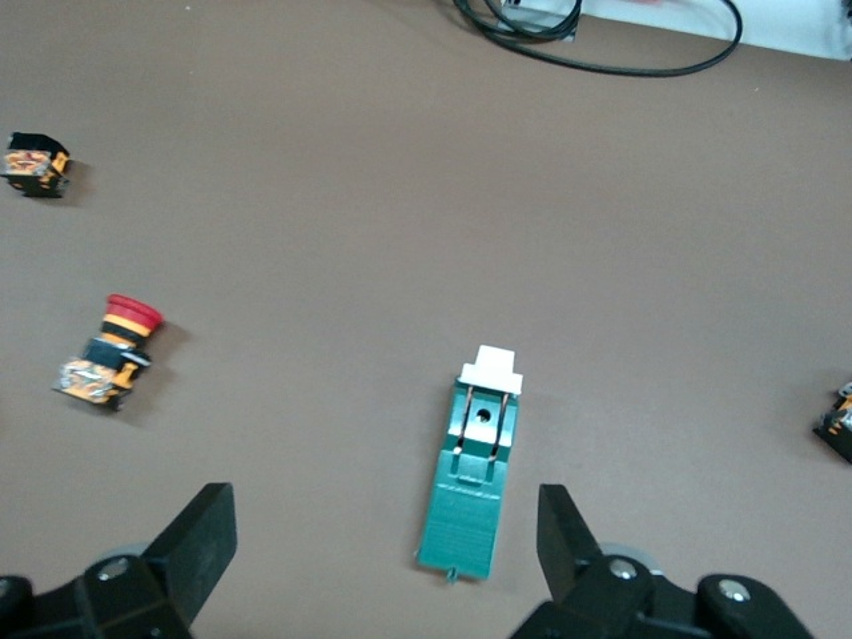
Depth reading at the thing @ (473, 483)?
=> about 31.4 cm
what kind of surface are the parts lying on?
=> a plain, flat grey-brown surface
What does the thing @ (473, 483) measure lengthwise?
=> about 14.1 cm
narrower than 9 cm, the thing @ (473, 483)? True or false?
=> true
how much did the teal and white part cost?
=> Can't tell its price from a photo.
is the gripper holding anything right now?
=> No, the jaws are open and not holding anything.
